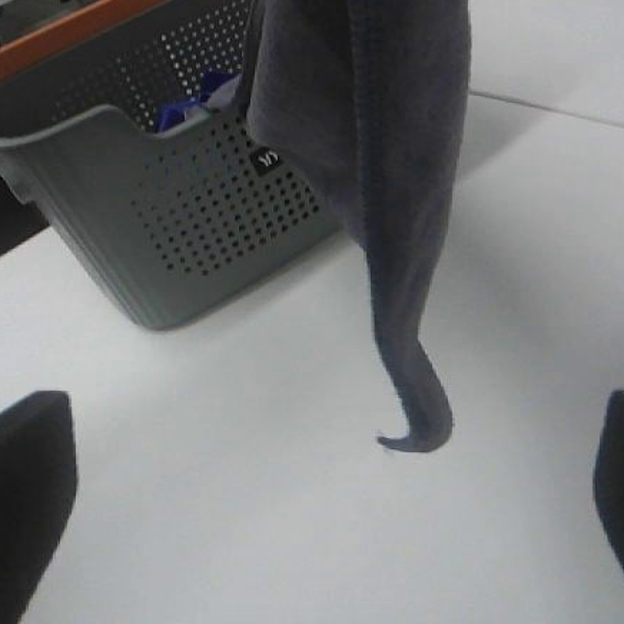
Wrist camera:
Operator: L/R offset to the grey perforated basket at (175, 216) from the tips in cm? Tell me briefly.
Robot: Just about 10.5cm left.
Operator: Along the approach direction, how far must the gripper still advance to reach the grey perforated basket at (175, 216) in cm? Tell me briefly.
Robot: Approximately 37.8cm.
